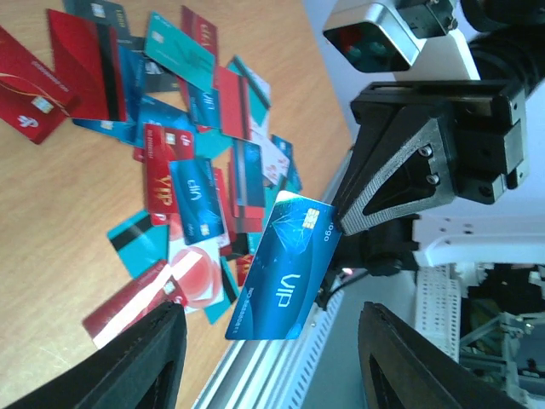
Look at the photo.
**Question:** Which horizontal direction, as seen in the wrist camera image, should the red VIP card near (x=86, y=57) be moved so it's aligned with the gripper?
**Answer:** right

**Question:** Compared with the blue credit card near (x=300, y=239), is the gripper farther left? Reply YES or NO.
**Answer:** YES

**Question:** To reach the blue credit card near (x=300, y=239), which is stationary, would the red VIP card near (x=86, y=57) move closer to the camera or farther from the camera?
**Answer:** closer

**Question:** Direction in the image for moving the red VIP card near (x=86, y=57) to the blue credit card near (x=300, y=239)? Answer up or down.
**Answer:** down

